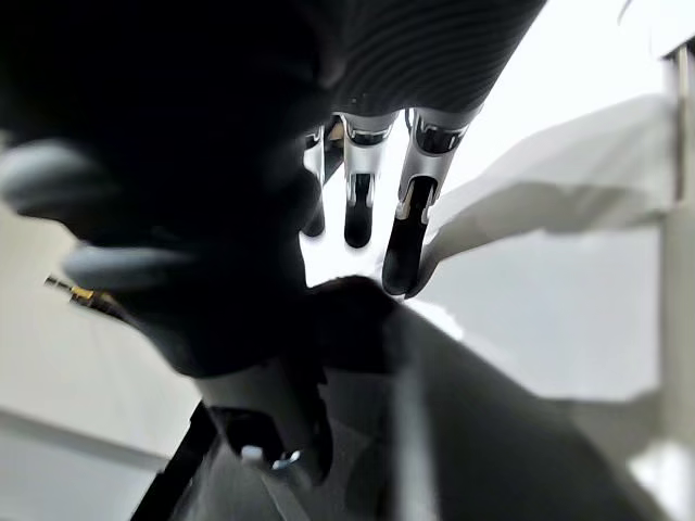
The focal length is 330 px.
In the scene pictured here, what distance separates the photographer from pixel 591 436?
93mm

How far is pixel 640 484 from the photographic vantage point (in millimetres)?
84

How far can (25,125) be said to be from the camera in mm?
41

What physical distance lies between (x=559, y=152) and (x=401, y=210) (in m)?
0.065

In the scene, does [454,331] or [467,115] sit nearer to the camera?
[467,115]

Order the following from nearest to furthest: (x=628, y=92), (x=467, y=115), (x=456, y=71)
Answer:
1. (x=456, y=71)
2. (x=467, y=115)
3. (x=628, y=92)

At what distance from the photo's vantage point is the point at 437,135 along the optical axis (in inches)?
4.02

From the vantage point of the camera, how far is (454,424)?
0.115 meters

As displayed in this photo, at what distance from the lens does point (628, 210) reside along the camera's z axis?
108mm

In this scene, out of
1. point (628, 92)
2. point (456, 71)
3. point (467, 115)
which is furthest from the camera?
point (628, 92)

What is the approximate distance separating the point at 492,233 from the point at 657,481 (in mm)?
85

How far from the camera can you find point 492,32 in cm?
6.3

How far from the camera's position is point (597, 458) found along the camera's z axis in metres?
0.090

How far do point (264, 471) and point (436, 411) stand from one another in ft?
0.206

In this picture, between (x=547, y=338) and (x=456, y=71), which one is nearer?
(x=456, y=71)

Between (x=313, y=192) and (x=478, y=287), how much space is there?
0.086m

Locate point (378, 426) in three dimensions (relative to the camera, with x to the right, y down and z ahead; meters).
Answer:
(0.015, 0.059, 0.125)

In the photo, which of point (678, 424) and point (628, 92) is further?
point (628, 92)

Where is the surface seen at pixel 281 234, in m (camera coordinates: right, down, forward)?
(-0.011, -0.007, 0.063)

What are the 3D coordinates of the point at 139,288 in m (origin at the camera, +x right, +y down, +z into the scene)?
(-0.037, 0.003, 0.060)

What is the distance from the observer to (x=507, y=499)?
0.094m

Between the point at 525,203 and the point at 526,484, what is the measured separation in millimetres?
93

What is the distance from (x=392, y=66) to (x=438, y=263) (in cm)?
9.6
